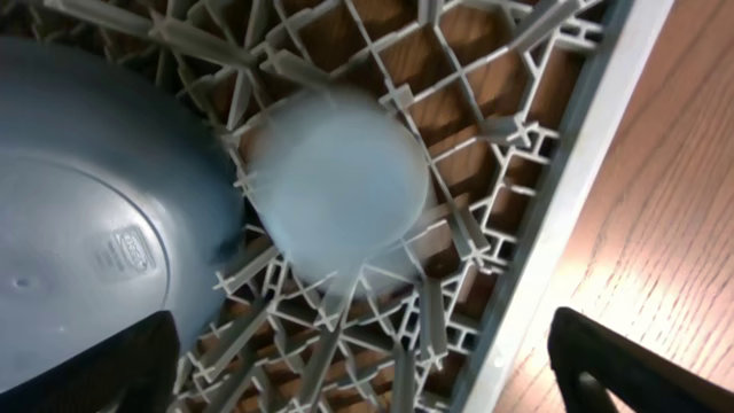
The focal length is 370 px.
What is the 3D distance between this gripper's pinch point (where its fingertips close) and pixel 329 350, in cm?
17.1

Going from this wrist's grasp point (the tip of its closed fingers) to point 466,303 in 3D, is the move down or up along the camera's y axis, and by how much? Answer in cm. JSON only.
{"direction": "down", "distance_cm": 3.1}

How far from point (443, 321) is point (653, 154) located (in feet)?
0.54

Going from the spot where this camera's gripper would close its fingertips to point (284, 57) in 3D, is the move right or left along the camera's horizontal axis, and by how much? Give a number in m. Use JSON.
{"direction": "left", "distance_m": 0.033}

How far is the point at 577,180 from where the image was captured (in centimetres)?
20.6

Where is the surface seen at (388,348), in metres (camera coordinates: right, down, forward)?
(0.017, 0.099, 0.255)

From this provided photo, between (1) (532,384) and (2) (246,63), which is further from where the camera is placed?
(1) (532,384)

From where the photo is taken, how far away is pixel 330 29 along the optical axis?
228 mm

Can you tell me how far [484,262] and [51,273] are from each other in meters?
0.23

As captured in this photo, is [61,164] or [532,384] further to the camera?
[532,384]

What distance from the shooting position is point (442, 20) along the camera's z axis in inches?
8.52

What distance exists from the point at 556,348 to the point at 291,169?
0.10m

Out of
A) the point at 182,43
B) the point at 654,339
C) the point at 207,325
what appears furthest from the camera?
the point at 654,339

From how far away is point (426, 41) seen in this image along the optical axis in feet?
0.72

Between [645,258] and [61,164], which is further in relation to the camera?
[645,258]

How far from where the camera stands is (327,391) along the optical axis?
0.27 metres

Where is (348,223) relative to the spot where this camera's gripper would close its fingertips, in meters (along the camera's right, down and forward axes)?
(-0.006, -0.027, 0.060)

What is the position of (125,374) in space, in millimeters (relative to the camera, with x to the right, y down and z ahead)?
(-48, 35, 75)

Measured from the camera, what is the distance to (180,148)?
180mm

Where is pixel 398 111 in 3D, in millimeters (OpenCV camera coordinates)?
(21, -55, 222)

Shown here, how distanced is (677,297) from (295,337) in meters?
0.26

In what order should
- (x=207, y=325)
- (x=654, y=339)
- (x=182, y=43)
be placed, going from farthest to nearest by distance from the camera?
(x=654, y=339) → (x=207, y=325) → (x=182, y=43)

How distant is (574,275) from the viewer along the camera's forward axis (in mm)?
245

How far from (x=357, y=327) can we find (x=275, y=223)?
0.444 ft

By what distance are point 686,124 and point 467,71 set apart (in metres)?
0.14

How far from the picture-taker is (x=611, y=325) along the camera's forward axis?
0.25m

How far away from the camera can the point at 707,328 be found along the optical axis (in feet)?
0.79
